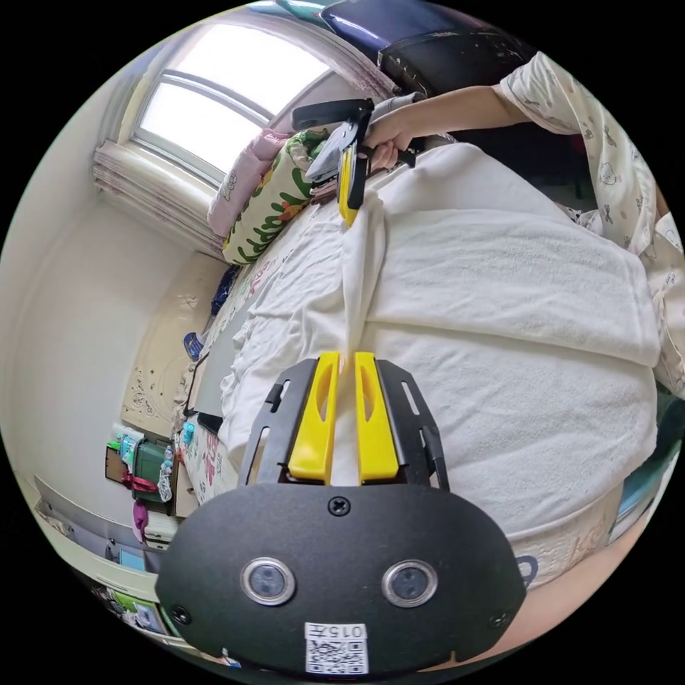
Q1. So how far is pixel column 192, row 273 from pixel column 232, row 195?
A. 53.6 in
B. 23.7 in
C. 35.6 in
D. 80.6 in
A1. D. 80.6 in

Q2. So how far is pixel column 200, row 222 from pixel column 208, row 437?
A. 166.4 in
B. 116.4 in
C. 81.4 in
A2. B. 116.4 in

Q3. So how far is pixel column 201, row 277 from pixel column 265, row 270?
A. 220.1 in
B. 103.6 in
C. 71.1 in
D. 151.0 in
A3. B. 103.6 in

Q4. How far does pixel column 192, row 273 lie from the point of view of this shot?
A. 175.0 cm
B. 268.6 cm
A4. B. 268.6 cm

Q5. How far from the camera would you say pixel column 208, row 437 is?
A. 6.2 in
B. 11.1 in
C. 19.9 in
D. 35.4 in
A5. D. 35.4 in

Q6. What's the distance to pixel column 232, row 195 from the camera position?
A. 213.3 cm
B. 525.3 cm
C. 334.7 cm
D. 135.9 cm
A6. D. 135.9 cm

